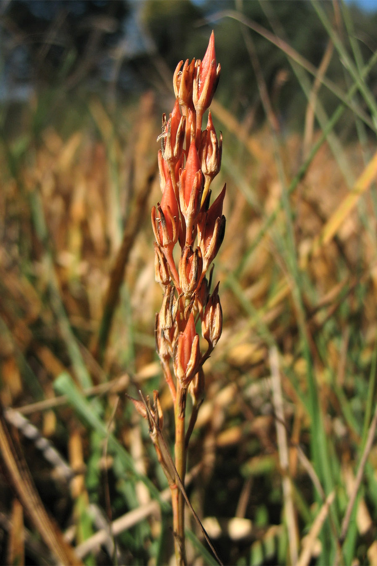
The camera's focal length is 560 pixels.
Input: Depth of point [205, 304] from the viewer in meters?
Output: 0.095
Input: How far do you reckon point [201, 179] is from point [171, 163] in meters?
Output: 0.007
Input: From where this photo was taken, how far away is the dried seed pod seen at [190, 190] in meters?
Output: 0.087
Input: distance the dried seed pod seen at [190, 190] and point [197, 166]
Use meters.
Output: 0.004
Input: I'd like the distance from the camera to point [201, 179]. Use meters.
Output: 0.087
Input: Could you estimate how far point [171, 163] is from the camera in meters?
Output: 0.090
